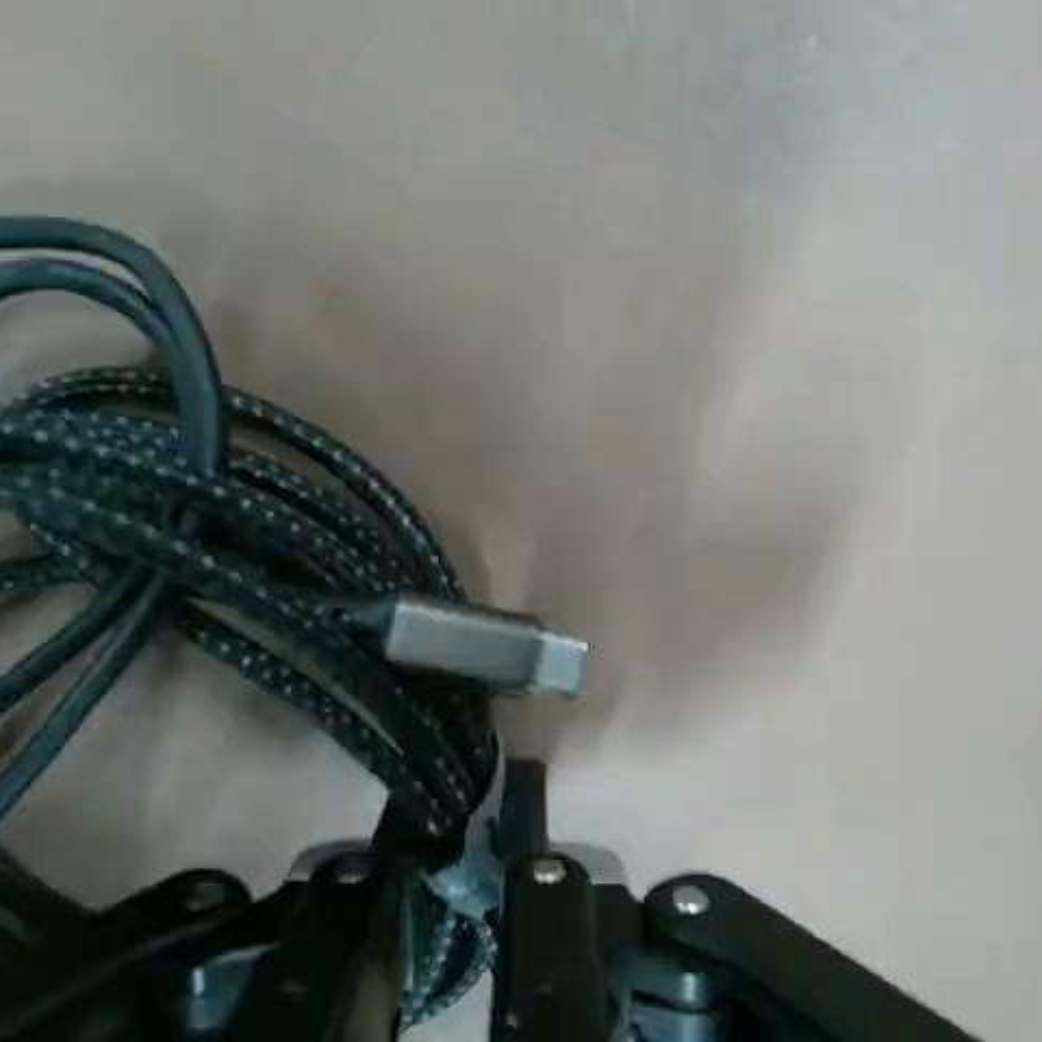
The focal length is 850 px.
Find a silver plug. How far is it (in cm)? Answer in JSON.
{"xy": [487, 645], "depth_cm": 11.4}
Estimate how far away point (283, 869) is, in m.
0.162
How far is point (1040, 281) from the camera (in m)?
0.135
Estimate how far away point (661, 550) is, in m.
0.145
